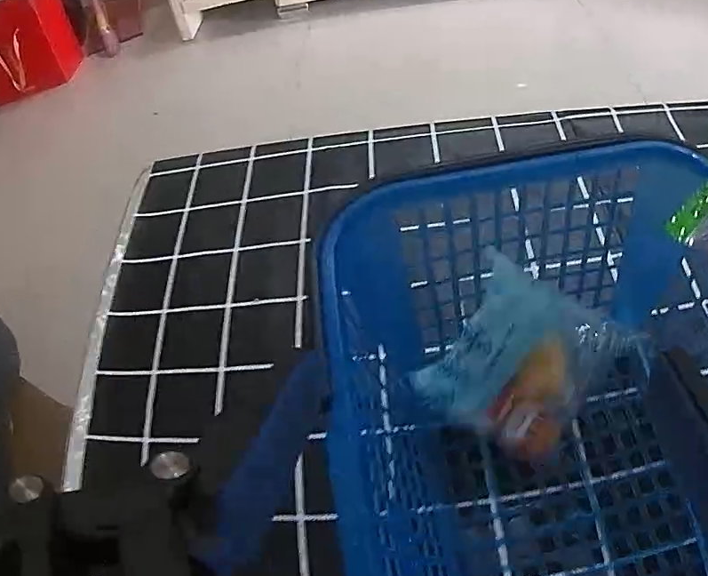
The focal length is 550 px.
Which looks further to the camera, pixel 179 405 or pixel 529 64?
pixel 529 64

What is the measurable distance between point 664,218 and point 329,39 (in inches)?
50.69

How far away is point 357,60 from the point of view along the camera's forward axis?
1253 millimetres

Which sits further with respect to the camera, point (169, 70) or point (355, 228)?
point (169, 70)

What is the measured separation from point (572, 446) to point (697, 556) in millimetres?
93

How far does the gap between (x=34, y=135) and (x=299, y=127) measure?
0.888m

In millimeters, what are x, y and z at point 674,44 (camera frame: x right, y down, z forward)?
(801, -615, 1110)

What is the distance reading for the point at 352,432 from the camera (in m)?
0.168

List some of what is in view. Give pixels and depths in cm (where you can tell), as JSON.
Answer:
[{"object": "red bag", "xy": [20, 49]}, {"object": "blurred light-blue snack packet", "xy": [518, 376], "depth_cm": 24.7}, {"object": "blue mesh basket", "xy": [561, 545]}]

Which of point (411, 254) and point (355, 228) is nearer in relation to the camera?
point (355, 228)

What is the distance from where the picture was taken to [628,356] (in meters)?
0.281

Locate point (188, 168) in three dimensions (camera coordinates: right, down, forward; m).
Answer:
(-0.146, -0.097, 0.450)

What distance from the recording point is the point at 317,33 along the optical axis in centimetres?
136.3

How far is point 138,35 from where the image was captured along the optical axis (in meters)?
1.596

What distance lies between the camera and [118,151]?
124.1cm

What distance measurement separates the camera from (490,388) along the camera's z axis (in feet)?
0.858

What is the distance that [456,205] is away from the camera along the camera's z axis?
0.230 meters

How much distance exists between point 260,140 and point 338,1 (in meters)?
0.608
